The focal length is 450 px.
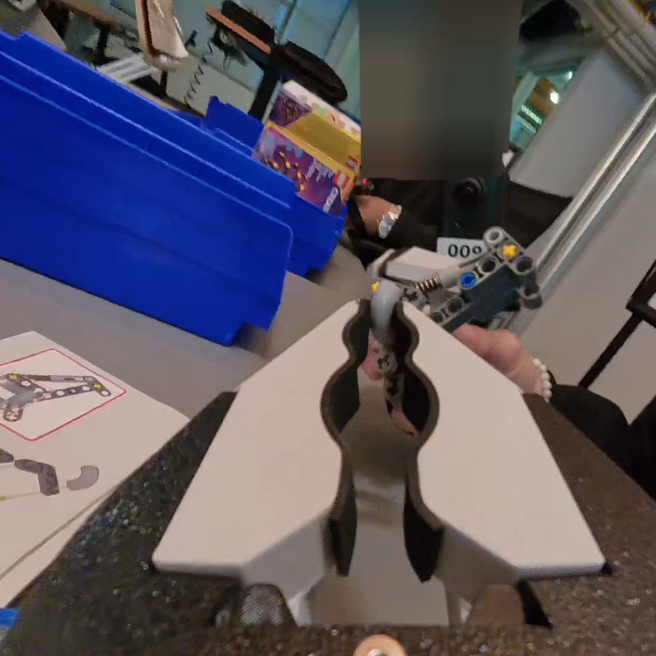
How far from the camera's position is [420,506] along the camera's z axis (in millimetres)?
69

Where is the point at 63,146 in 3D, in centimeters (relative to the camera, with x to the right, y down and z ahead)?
(-14.1, -9.6, 27.4)

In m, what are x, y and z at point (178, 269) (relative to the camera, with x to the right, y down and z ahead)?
(-0.094, -0.035, 0.310)

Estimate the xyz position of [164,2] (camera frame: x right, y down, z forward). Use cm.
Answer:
(-32.5, -66.4, 103.2)

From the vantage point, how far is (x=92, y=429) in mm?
218

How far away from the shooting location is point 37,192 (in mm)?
288

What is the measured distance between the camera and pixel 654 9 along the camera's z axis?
3108mm

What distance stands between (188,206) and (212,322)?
8.1cm

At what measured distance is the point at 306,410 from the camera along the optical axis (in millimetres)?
92

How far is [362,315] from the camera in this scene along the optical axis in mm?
126

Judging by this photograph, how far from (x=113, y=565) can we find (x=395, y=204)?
106.0 centimetres

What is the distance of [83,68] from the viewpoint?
0.44 m

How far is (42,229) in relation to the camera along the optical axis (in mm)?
299

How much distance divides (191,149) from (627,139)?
4.09 m

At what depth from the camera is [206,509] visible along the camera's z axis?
0.240ft
